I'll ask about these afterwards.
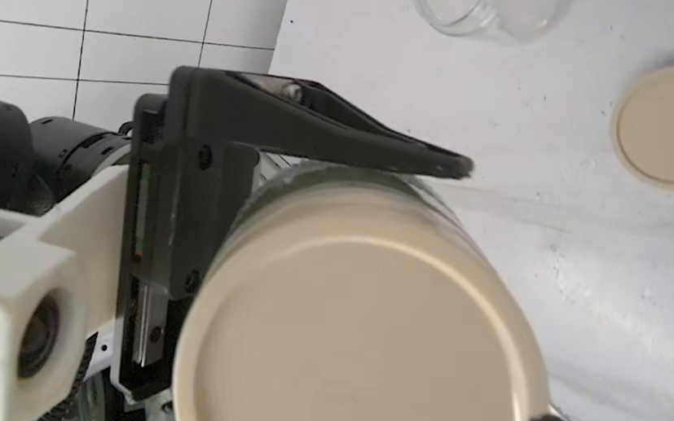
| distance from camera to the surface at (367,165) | 16.2 cm |
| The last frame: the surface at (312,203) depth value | 12.9 cm |
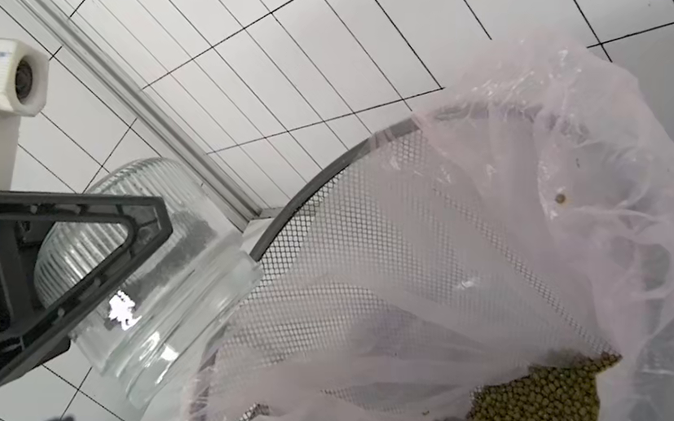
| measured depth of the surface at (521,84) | 26.5 cm |
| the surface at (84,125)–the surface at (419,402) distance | 67.9 cm |
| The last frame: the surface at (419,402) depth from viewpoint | 41.9 cm |
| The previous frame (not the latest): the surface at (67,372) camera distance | 13.7 cm |
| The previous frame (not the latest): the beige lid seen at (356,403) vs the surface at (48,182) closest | The beige lid seen at (356,403) |
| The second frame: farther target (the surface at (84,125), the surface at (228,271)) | The surface at (84,125) |
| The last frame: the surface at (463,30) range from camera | 52.1 cm |
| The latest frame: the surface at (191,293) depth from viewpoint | 21.9 cm |
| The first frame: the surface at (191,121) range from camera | 16.9 cm |
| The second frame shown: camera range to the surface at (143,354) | 21.5 cm |
